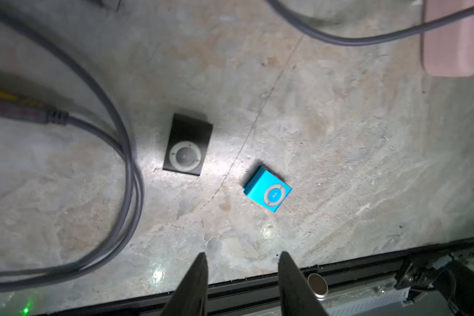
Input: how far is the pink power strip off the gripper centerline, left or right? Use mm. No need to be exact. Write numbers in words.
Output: One hundred eighty-four millimetres right
